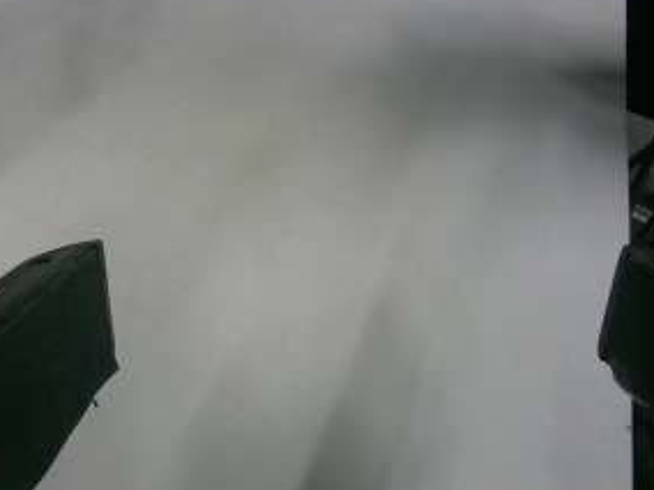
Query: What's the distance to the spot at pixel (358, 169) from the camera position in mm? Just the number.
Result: 201
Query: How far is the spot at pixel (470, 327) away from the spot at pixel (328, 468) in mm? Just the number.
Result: 70
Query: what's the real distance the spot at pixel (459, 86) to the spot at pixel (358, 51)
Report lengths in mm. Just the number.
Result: 54
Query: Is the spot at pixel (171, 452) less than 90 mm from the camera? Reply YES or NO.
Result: NO
